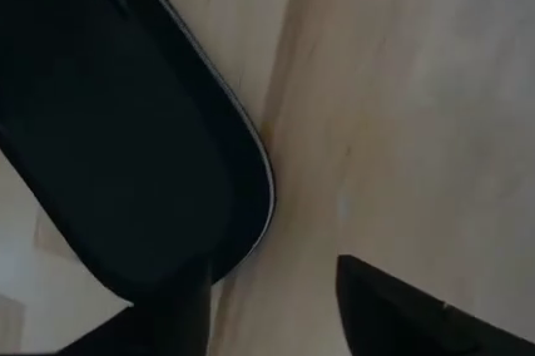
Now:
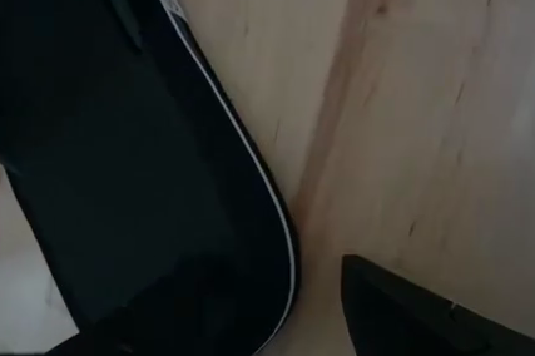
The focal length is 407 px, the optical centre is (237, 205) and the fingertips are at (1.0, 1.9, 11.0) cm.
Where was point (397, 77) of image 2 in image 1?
[333, 34]
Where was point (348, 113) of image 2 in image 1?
[298, 61]
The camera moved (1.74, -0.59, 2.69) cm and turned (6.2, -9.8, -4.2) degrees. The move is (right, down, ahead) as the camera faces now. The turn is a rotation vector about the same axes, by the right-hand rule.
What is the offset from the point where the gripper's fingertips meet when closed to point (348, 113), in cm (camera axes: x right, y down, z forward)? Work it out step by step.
In image 1: (298, 61)
Lens distortion: small
Without the rotation = (298, 61) rotated by (-6.2, 9.8, 4.2) degrees = (378, 111)
Parallax in x = 378 − 348 = 30 px
Pixels from centre = 378 − 237 = 141 px
Depth = (focal length × move right − pixels from centre × move ahead) / parallax = (407 × 1.74 − 141 × 2.69) / 30 = (708.18 − 379.29) / 30 = 328.89 / 30 = 11.0 cm
Right of the camera = (x − centre x) × depth / focal length = (348 − 237) × 11.0 / 407 = 3.0 cm
Down from the camera = (y − centre y) × depth / focal length = (113 − 205) × 11.0 / 407 = -2.5 cm
Offset = (right, down, depth) − fingertips = (3.0, -2.5, 11.0) − (1.0, 1.9, 11.0) = (2.0, -4.4, 0.0) cm
Would the fingertips close on that exact spot? no
